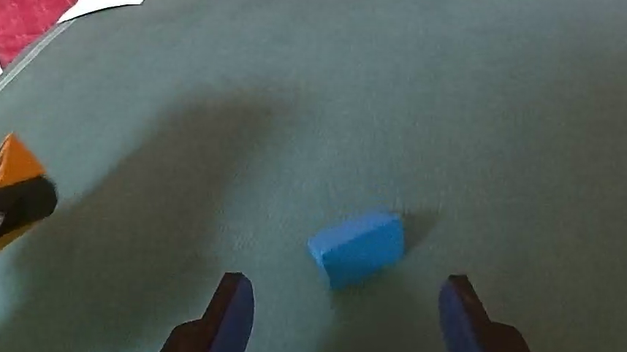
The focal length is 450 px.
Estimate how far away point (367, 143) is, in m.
0.214
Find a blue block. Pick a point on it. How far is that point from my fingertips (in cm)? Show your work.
Where the fingertips would meet: pixel (347, 289), depth ≈ 12.9 cm
Blue block: pixel (360, 246), depth ≈ 15.3 cm
Ahead = object depth - fingertip depth = 15.3 - 12.9 = 2.4 cm
Right of the fingertips ≈ 0.5 cm
Down from the fingertips ≈ -0.9 cm
Straight-line distance = √(ahead² + right² + down²) = √(2.4² + 0.5² + (-0.9)²) = 2.6 cm
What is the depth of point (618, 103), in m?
0.205
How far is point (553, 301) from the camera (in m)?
0.141
